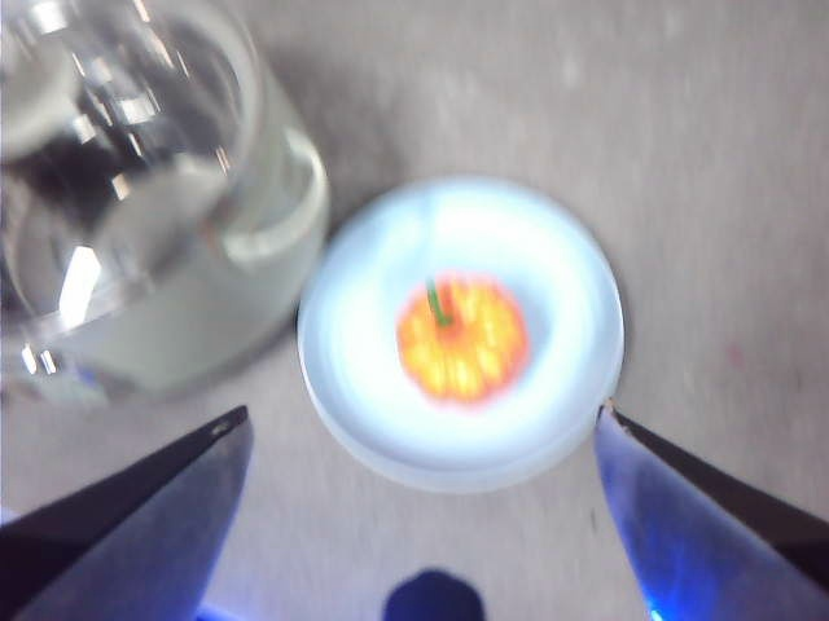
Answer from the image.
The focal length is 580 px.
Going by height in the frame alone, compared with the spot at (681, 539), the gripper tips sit higher.
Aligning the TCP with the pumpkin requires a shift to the right.
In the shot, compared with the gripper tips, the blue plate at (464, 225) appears higher.
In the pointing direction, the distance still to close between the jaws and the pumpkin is 18.2 cm.
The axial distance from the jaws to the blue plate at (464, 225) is 28.1 cm.
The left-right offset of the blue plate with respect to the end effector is 2.8 cm to the right.
